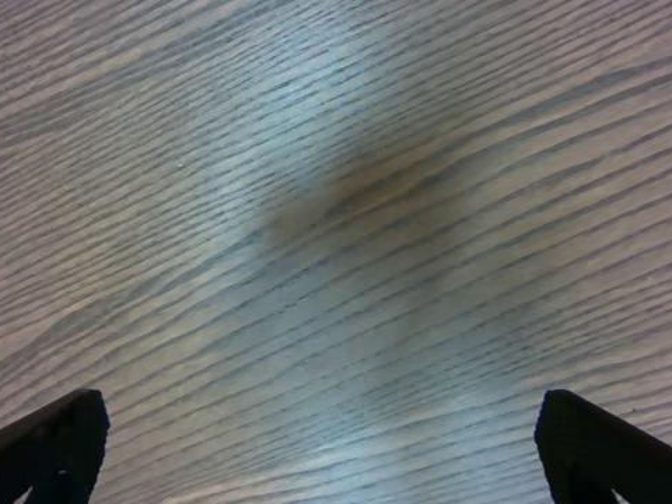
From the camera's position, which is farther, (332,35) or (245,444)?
(245,444)

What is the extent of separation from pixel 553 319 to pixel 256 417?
15.6 centimetres

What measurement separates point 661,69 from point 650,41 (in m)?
0.012

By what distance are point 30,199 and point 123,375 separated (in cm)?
10.0

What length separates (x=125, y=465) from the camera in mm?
249

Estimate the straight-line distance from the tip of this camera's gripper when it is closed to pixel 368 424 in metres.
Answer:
0.153

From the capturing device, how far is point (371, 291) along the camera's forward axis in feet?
0.715

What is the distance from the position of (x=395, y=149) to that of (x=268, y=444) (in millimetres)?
166

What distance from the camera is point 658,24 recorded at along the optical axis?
7.31 inches

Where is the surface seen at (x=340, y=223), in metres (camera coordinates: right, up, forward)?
(0.002, 0.013, 0.210)

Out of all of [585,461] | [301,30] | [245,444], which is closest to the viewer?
[585,461]

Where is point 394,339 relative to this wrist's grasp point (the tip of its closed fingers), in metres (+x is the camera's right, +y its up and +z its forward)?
(0.033, -0.008, 0.129)

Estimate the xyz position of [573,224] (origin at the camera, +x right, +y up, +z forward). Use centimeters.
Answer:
(10.6, 1.2, 20.7)

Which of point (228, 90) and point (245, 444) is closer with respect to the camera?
point (228, 90)

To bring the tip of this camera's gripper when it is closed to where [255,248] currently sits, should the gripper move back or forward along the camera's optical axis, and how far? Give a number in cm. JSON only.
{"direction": "forward", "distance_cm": 11.9}

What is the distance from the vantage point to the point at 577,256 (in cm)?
21.1

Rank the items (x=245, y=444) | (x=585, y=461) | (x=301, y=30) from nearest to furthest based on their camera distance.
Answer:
(x=585, y=461)
(x=301, y=30)
(x=245, y=444)

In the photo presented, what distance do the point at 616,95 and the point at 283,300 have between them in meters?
0.170

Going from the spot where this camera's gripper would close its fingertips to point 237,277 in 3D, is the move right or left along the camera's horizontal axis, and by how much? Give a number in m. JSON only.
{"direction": "left", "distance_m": 0.043}

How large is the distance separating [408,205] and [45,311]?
19.0 centimetres

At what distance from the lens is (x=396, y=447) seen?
9.42 inches

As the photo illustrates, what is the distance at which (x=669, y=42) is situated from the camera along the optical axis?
0.614 feet

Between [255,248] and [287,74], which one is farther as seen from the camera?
[255,248]

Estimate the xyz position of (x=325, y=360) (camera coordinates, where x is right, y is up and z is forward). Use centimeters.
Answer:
(-0.5, -5.4, 22.8)

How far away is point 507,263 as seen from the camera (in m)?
0.212

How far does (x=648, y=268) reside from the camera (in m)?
0.211

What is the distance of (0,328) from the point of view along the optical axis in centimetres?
23.0
